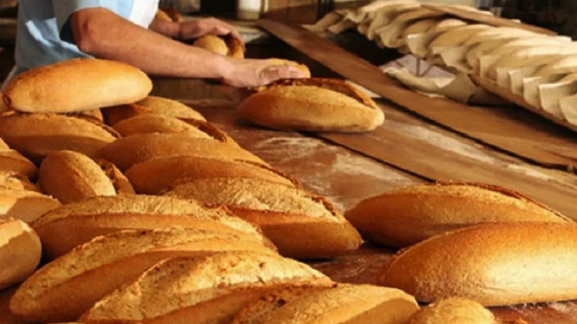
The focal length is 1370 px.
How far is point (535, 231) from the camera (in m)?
1.75
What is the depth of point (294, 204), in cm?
185.3
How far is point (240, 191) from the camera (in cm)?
184.9
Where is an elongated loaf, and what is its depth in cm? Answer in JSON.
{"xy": [198, 286], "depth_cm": 157.3}
